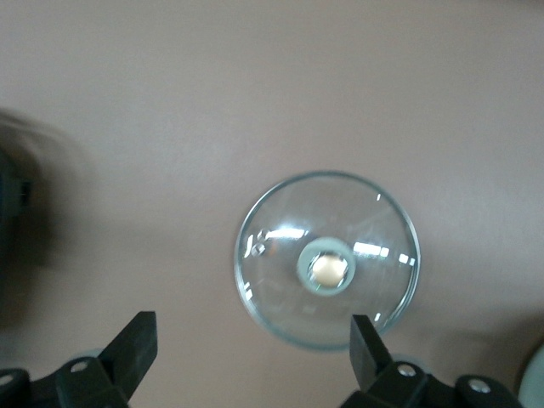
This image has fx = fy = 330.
- Depth to the lid located at 280,220, please. No need to be exact. Answer "can't see it" if you can't see it.
- Roughly 45 centimetres.
- From where this photo was taken, how far away is pixel 497,342? No need to be exact.
- Roughly 43 centimetres.
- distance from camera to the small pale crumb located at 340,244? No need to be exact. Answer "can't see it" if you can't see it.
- can't see it
- Tell me how far into the scene pixel 48,252 sits, measured from the camera. No need to be exact.
- Roughly 47 centimetres.
